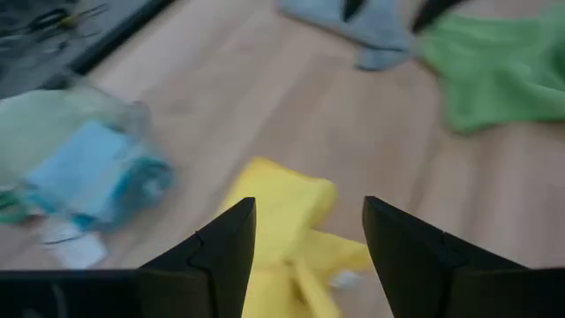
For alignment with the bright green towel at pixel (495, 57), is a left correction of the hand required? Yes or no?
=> No
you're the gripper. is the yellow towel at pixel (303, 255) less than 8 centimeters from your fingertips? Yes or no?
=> No
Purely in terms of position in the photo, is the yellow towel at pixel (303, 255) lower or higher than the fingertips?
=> Lower
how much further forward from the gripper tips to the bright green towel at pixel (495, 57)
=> About 27.9 centimeters
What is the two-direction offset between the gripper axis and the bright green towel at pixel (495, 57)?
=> Right 25.1 centimeters; up 5.7 centimeters
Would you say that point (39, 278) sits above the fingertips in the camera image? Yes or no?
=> No
